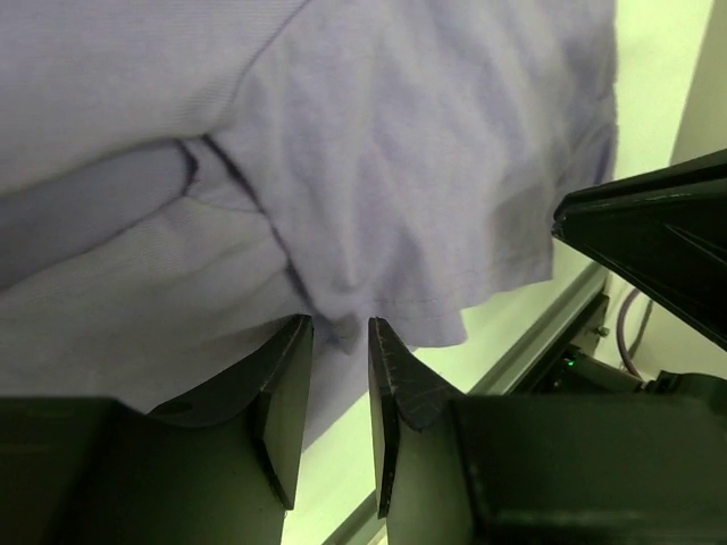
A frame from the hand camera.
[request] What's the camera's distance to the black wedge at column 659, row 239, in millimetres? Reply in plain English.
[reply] The black wedge at column 659, row 239 appears at a camera distance of 164 mm.
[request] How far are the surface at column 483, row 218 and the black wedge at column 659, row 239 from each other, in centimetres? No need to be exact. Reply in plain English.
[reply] The 3D distance between the surface at column 483, row 218 and the black wedge at column 659, row 239 comes to 7 cm.
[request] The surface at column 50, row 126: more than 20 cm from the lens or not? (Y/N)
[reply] N
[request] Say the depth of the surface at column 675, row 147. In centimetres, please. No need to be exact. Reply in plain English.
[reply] The surface at column 675, row 147 has a depth from the camera of 45 cm.
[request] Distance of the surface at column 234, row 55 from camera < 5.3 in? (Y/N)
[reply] Y
